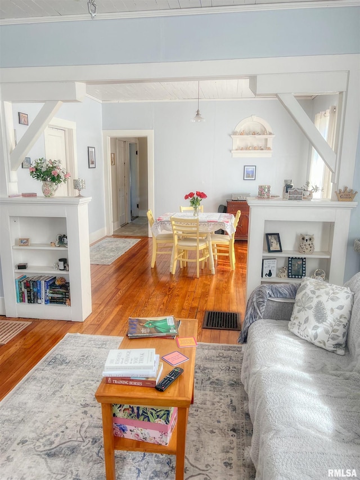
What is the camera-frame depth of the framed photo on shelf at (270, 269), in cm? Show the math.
Edges: (269, 258), (269, 278)
Real size across the line of sight ≈ 18.2 cm
Size in the image = 278 − 258 = 20 px
Focal length ≈ 360 px
Distance = focal length × real size ÷ size in the image = 360 × 18.2 ÷ 20 = 327.6 cm
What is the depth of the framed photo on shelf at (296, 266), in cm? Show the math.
Edges: (296, 257), (296, 278)
Real size across the line of sight ≈ 19.6 cm
Size in the image = 278 − 257 = 21 px
Distance = focal length × real size ÷ size in the image = 360 × 19.6 ÷ 21 = 336.0 cm
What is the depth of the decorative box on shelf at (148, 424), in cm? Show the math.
Edges: (113, 422), (175, 426)
Real size across the line of sight ≈ 29.6 cm
Size in the image = √((175 − 113)² + (426 − 422)²) = 62 px
Distance = focal length × real size ÷ size in the image = 360 × 29.6 ÷ 62 = 171.9 cm
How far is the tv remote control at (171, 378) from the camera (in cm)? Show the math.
Edges: (157, 390), (181, 367)
Real size across the line of sight ≈ 15.6 cm
Size in the image = √((181 − 157)² + (390 − 367)²) = 33 px
Distance = focal length × real size ÷ size in the image = 360 × 15.6 ÷ 33 = 170.2 cm
